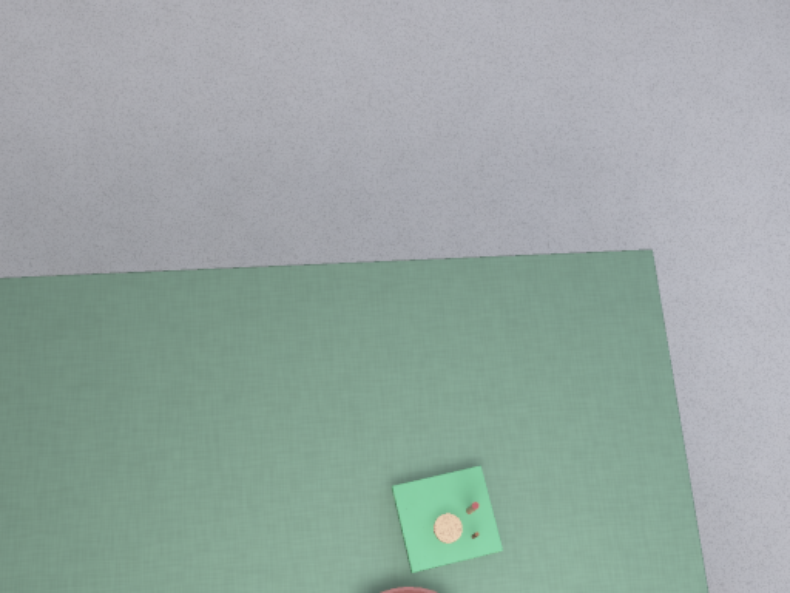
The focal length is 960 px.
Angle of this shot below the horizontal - 71 deg
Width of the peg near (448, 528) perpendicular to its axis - 2.9 cm
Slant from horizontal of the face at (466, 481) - 0 deg
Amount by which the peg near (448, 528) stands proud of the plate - 0.9 cm
